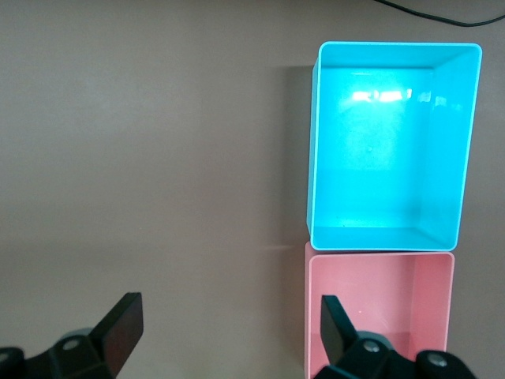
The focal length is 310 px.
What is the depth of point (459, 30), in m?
0.54
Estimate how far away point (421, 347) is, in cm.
59.1
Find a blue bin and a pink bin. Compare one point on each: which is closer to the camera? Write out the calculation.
Blue bin: pixel (393, 104), depth ≈ 55.7 cm
Pink bin: pixel (393, 295), depth ≈ 61.5 cm
Comparison: 55.7 < 61.5
Closer to the camera: blue bin
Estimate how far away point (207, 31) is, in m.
0.54
